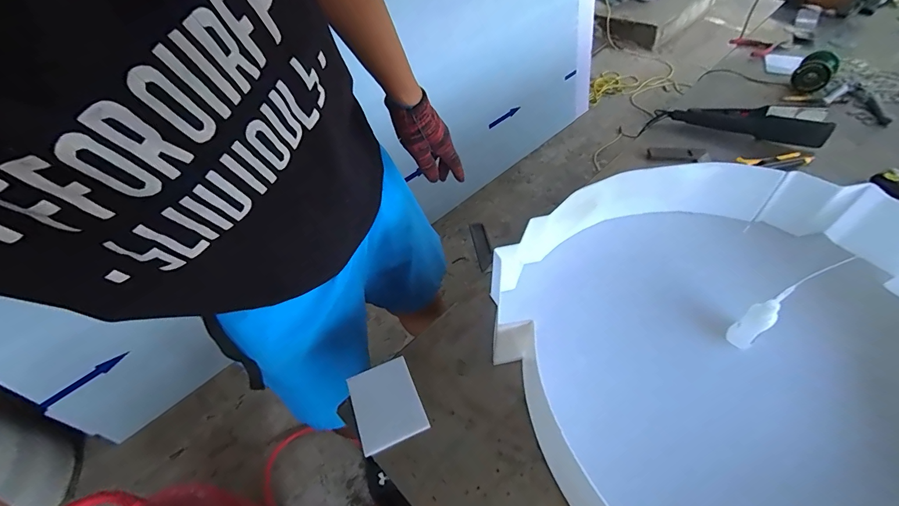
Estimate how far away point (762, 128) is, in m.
0.779
